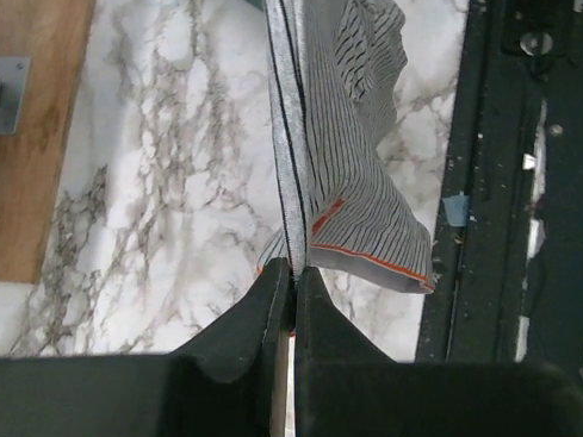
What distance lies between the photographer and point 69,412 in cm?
3.2

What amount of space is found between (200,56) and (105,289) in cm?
28.9

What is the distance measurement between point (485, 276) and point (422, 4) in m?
0.311

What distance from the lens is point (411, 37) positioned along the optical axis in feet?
1.681

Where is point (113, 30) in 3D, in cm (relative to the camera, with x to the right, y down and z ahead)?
(-22.0, -23.3, 58.6)

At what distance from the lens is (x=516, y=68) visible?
0.484 m

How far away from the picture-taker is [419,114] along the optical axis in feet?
1.621

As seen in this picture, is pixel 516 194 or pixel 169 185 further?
pixel 169 185

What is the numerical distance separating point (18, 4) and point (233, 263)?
0.441 metres

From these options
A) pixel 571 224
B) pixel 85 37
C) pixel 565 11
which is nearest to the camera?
pixel 571 224

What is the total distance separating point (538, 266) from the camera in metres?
0.440

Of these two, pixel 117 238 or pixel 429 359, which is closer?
pixel 429 359

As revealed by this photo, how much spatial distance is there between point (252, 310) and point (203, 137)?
1.506 feet

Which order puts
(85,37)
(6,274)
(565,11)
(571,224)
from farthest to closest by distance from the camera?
(85,37)
(6,274)
(565,11)
(571,224)

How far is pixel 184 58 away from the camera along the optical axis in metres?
0.560

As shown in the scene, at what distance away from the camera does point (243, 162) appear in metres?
0.520

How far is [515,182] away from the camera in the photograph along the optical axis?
0.463 meters

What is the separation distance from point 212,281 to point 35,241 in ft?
0.694

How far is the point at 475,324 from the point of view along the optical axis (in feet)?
1.459

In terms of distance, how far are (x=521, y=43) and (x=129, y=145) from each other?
1.479 feet

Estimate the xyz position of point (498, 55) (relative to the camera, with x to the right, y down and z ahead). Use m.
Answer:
(0.224, -0.176, 0.491)

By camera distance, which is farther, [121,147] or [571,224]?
[121,147]

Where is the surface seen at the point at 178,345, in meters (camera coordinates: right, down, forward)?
(-0.118, 0.134, 0.494)
